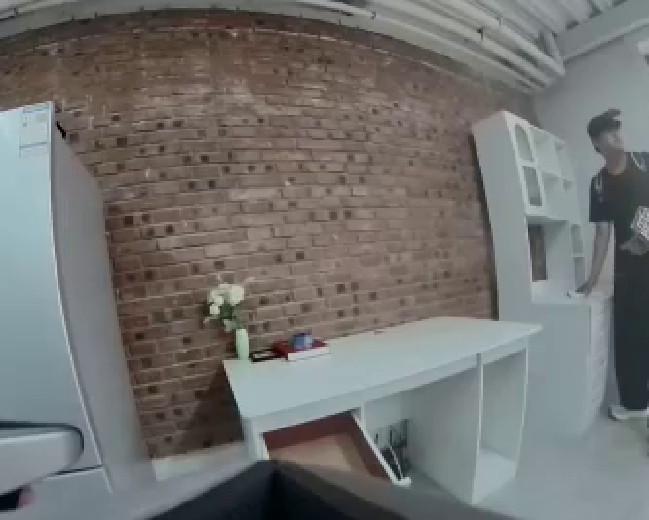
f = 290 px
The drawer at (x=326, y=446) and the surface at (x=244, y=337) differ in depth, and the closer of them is the drawer at (x=326, y=446).
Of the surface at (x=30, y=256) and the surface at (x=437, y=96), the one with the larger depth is the surface at (x=437, y=96).
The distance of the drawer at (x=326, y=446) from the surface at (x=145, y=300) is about 34.2 inches.
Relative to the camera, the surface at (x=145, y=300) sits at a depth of 40.3 inches.
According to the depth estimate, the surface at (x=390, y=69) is 67.8 inches from the camera.
